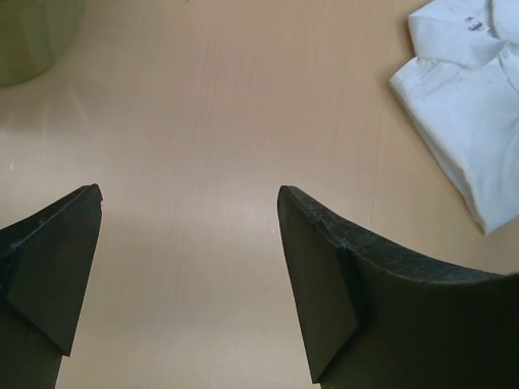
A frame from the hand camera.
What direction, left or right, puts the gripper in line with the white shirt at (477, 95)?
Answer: Right, as far as I can tell.
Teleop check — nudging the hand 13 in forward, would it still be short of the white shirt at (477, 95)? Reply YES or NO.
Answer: NO
